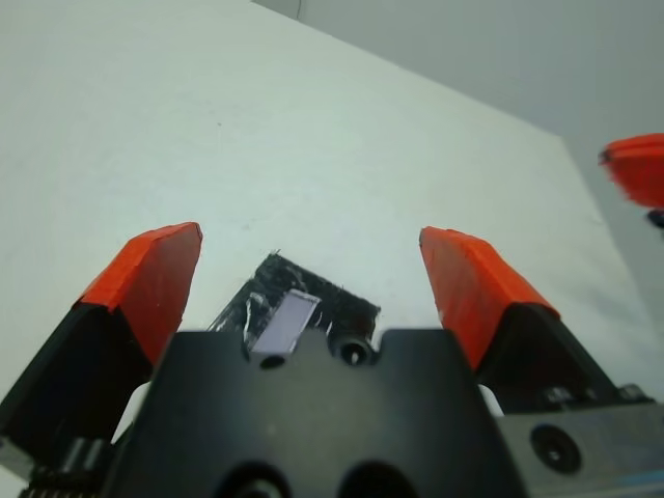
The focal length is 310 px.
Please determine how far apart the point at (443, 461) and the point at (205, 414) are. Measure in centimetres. Approx. 3.4 centimetres.
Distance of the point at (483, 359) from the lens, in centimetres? Approx. 8.2 centimetres.
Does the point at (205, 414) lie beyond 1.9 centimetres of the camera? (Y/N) Y.
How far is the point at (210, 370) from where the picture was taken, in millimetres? Approx. 52 millimetres.
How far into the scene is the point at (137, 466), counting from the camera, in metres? Approx. 0.041 metres.
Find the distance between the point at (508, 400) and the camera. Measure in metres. Approx. 0.078 metres.
